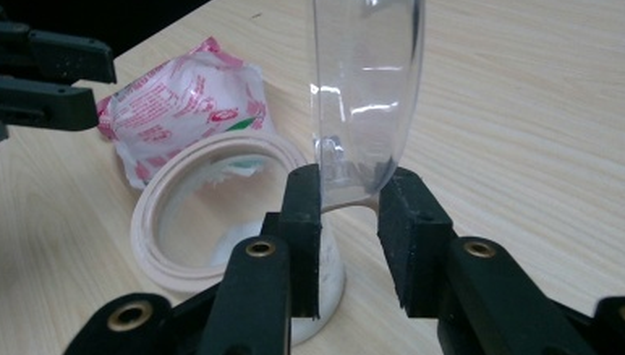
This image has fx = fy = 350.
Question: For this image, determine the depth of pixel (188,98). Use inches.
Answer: 11.5 inches

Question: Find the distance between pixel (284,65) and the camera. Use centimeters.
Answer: 36.2 centimeters

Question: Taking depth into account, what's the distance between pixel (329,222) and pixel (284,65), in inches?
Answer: 7.8 inches

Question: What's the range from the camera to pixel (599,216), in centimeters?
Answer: 19.9 centimeters

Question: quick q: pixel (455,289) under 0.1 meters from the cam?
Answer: yep

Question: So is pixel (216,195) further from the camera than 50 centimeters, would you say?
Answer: nope

